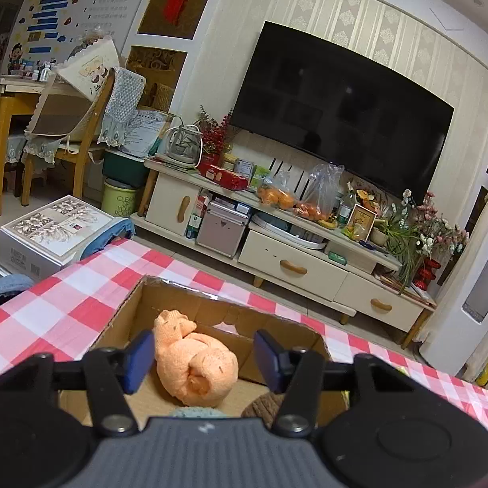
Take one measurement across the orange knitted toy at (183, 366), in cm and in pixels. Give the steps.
Real span: about 6.7 cm
Endpoints: (166, 390), (207, 335)
Span in the image = sqrt((207 - 166)^2 + (390 - 335)^2) = 69 px
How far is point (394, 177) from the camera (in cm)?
127.0
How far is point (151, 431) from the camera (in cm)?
5.7
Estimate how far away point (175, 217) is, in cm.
144.8
